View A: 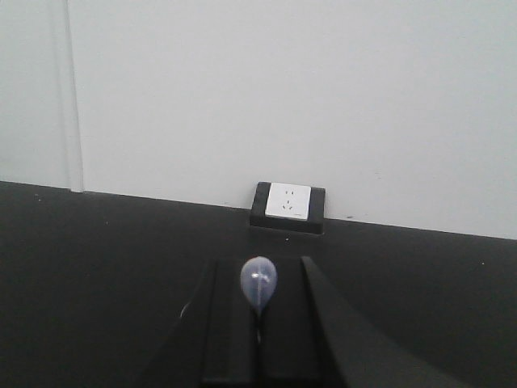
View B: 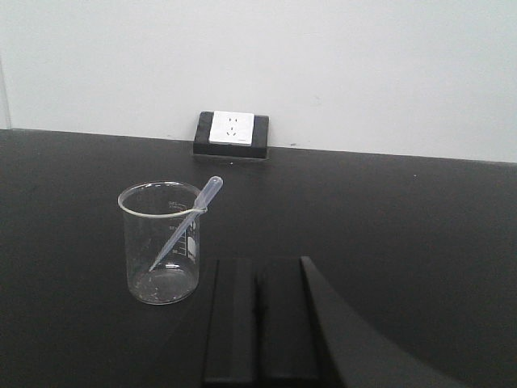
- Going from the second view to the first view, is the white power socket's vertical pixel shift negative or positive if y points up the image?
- negative
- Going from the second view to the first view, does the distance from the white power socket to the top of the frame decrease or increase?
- increase
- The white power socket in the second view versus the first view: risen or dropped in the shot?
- risen
